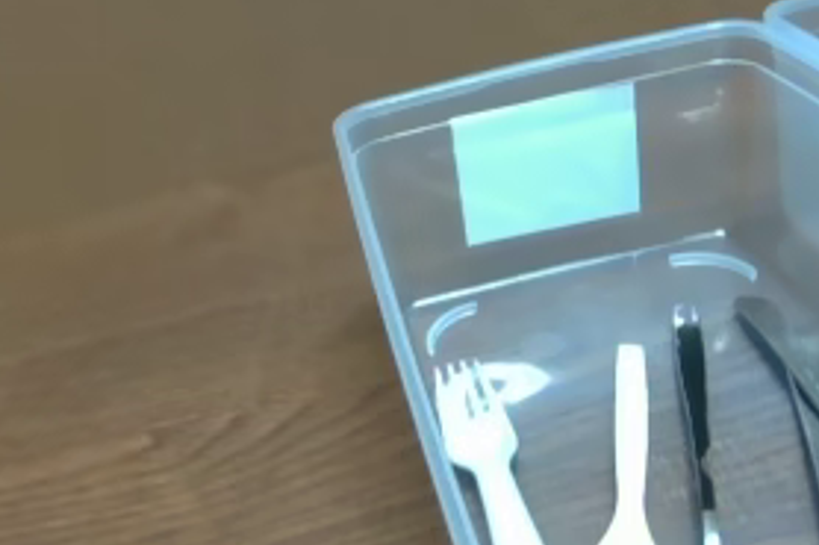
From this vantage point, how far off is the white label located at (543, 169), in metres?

0.420 m

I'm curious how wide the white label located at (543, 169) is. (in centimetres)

8.1 cm

